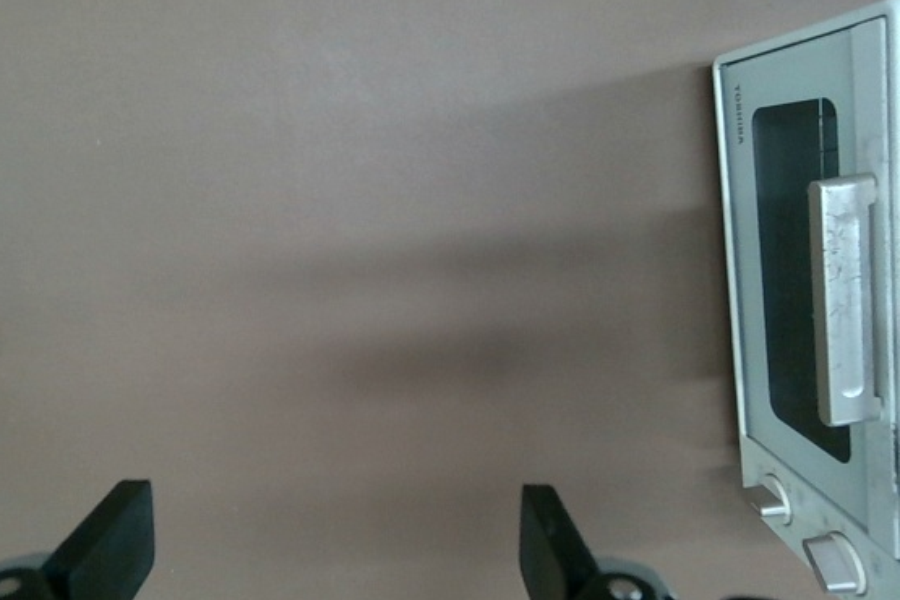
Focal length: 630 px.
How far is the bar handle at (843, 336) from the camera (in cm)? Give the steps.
Real size ≈ 13.5 cm
Opposite edges: (842, 177), (845, 425)
Apparent size = √((845 - 842)² + (425 - 177)²) = 248 px
Depth = focal length · real size / apparent size = 630 · 13.5 / 248 = 34.3 cm
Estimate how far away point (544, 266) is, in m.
0.52
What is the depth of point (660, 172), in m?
0.50
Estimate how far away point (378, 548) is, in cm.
56.3
